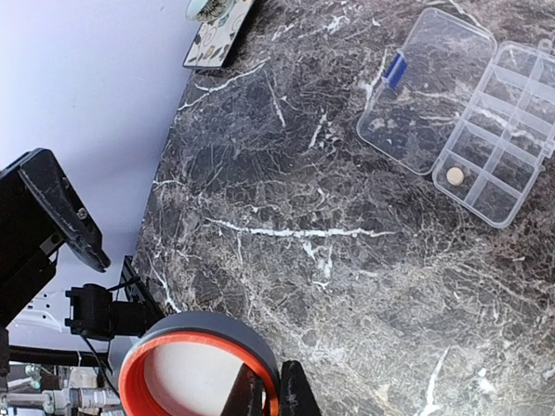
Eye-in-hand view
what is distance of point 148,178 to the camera approx. 678 millimeters
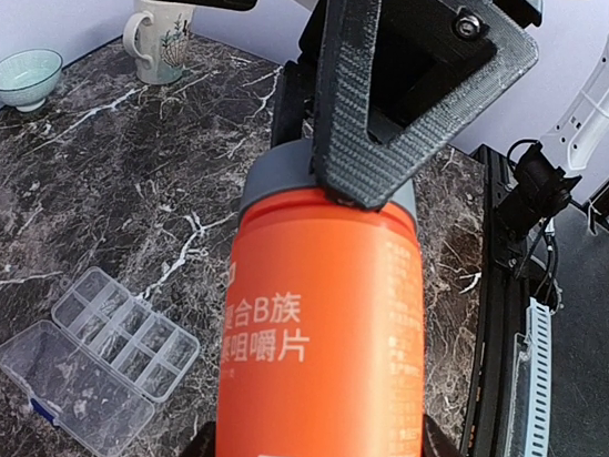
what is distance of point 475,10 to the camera approx. 87 millimeters
